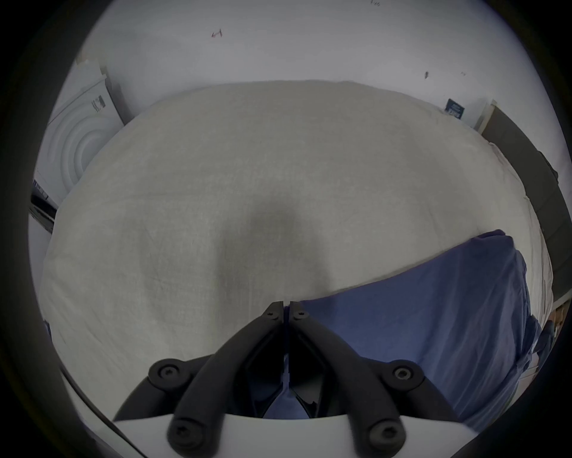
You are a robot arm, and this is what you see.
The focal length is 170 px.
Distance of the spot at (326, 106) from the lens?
Around 0.317 metres.
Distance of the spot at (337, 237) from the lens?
Around 0.156 metres.
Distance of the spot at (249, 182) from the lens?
Around 0.187 metres.
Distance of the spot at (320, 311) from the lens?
Around 0.122 metres.
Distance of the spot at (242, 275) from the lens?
Around 0.139 metres.
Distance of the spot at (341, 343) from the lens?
Around 0.062 metres.
